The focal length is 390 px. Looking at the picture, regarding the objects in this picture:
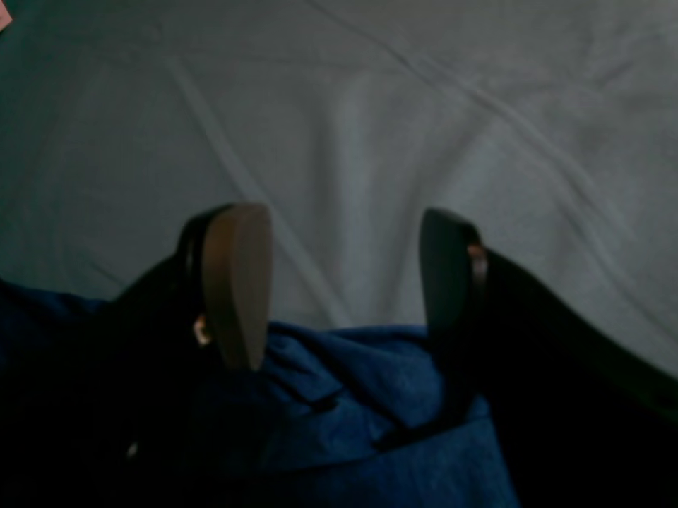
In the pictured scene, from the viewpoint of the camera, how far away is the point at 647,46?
23.0 centimetres

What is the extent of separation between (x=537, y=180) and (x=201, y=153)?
213mm

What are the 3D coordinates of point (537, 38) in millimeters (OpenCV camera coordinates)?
(127, -138, 245)

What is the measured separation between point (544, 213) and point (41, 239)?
32.3 centimetres

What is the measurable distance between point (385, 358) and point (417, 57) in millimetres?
196

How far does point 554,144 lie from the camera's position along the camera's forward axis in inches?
8.70

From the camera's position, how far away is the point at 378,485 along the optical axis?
0.181 m

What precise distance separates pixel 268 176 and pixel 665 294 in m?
0.226

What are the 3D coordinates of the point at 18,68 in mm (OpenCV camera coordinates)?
(-275, -160, 331)

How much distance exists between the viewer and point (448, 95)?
0.244 m

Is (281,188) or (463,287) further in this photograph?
(281,188)

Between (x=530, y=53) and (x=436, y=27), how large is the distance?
0.064 metres

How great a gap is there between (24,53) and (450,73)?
0.361 m

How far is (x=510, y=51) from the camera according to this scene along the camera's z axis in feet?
0.806

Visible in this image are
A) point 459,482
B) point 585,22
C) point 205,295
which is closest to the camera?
point 205,295

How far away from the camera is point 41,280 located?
0.257m

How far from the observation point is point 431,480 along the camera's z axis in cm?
17.9

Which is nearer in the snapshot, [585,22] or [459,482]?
[459,482]

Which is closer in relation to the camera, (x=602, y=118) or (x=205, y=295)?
(x=205, y=295)

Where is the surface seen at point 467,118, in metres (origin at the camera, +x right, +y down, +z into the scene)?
(0.079, -0.083, 0.237)

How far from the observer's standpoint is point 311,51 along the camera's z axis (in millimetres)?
274

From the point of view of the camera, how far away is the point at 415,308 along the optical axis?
208 mm

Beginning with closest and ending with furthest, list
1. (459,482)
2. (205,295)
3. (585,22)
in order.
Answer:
(205,295) < (459,482) < (585,22)
